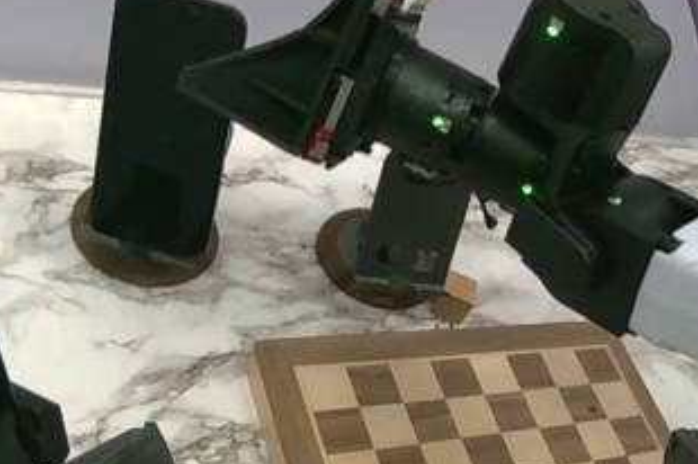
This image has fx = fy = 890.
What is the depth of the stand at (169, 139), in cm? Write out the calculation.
Physical size: about 7.0 cm
Edge pixels: (101, 125), (226, 151)
Size in pixels = sqrt((226 - 101)^2 + (151 - 125)^2) = 128 px
Distance = focal length * physical size / size in pixels = 890 * 7.0 / 128 = 48.7 cm
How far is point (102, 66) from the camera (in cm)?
64.1
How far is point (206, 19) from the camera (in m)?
0.477
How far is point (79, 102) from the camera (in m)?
0.632
